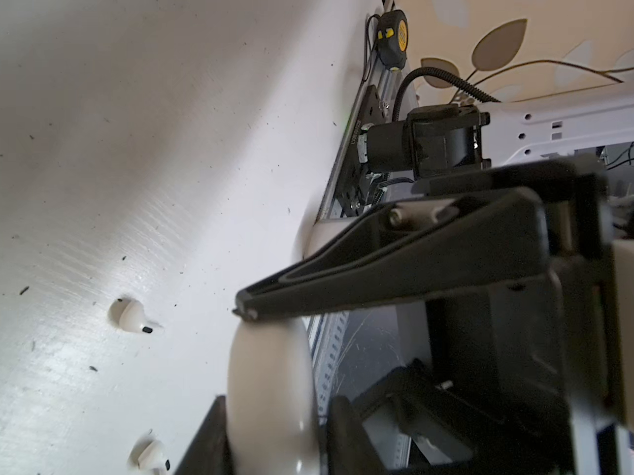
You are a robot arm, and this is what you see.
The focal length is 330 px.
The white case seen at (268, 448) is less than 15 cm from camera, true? Yes
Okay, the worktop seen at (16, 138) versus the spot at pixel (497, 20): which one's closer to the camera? The worktop seen at (16, 138)
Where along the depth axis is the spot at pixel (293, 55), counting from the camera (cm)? About 32.8 cm
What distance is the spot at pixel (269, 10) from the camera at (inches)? About 11.5 in
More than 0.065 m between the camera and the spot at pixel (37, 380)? Yes
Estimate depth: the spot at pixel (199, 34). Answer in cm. About 22.4 cm
